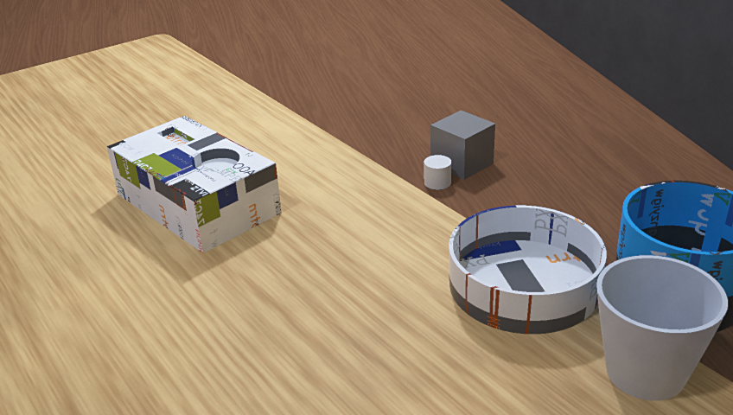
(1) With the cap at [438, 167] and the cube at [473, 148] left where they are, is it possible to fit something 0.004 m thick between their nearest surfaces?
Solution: yes
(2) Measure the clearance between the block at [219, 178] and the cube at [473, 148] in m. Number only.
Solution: 0.112
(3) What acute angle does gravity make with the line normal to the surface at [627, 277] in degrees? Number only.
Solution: 80
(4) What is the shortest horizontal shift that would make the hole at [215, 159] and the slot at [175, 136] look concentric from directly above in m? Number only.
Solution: 0.046
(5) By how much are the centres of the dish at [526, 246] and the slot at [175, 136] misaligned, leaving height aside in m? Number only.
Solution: 0.240
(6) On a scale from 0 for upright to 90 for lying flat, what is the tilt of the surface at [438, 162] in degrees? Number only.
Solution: 90
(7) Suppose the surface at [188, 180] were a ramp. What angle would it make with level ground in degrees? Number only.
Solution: 0
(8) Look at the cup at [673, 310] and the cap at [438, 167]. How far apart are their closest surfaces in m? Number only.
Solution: 0.166
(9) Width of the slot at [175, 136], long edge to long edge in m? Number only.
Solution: 0.012
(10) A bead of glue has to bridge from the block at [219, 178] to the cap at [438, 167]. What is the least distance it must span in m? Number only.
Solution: 0.096
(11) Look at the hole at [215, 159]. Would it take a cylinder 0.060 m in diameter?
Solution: no
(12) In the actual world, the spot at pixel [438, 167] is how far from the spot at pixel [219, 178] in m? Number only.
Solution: 0.139
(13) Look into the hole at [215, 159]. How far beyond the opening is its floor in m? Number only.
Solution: 0.007
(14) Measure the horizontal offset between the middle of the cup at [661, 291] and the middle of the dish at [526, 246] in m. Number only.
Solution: 0.083
